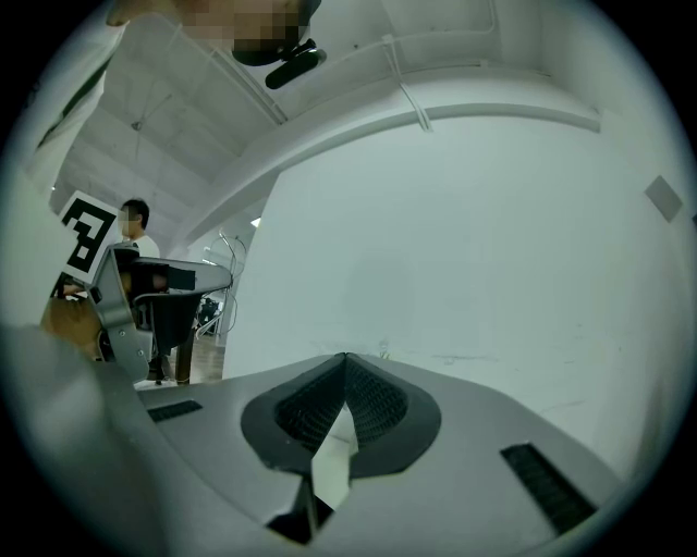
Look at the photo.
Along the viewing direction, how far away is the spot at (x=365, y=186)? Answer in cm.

Approximately 60.1cm.

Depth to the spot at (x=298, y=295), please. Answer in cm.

Around 56.2cm.

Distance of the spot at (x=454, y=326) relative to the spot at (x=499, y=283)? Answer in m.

Estimated: 0.156m.

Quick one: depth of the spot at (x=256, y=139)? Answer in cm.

That's 184.0cm.

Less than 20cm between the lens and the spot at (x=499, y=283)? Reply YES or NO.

NO.

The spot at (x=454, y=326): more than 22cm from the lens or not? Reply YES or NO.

YES.

